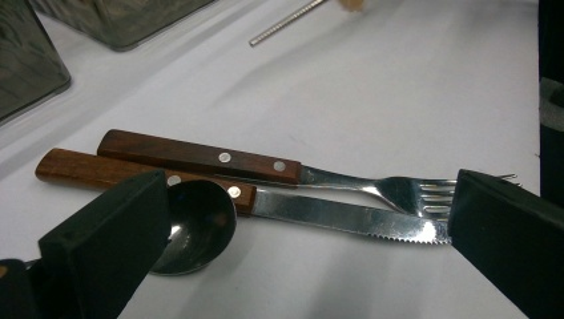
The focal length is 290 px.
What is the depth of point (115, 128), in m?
0.16
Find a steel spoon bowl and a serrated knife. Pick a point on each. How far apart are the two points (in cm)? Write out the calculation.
Steel spoon bowl: pixel (200, 202), depth ≈ 11.8 cm
Serrated knife: pixel (71, 168), depth ≈ 12.6 cm
Gap in the image plane ≈ 6.1 cm
Depth gap = 12.6 - 11.8 = 0.8 cm
Distance = √(gap in the image plane² + depth gap²) = √(6.1² + 0.8²) = 6.2 cm
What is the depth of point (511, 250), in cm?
6.3
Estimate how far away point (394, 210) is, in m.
0.14
